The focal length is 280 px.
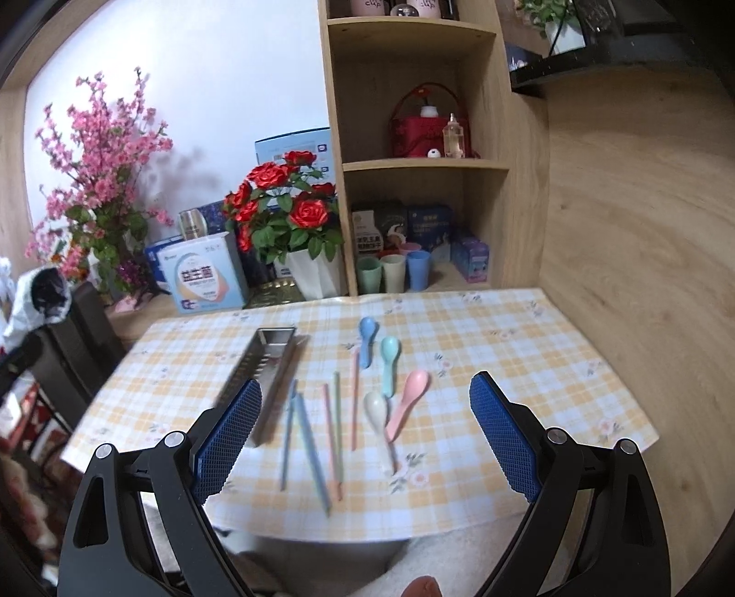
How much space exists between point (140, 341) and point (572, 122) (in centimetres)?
130.3

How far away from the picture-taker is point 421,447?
1.209 feet

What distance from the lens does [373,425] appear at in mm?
414

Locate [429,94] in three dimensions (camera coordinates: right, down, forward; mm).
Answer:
(217, -679, 713)

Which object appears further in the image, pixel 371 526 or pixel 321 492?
pixel 321 492

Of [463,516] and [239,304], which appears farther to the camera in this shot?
[239,304]

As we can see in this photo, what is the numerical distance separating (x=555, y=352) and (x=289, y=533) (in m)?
0.580

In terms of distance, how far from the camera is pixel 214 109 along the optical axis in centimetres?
76.3

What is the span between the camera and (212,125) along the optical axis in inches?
31.26

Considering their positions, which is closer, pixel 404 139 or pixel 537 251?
pixel 537 251

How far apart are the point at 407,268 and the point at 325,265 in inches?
9.48

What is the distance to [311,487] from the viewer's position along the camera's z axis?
1.068 ft

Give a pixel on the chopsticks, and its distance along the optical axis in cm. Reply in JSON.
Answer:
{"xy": [313, 455], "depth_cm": 37.2}

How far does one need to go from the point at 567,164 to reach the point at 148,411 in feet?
3.574

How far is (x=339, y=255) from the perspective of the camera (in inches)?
28.99

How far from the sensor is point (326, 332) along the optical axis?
64.5 cm

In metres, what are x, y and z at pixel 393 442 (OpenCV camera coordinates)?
(0.046, 0.201, 0.381)

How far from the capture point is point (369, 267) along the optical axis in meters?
0.784
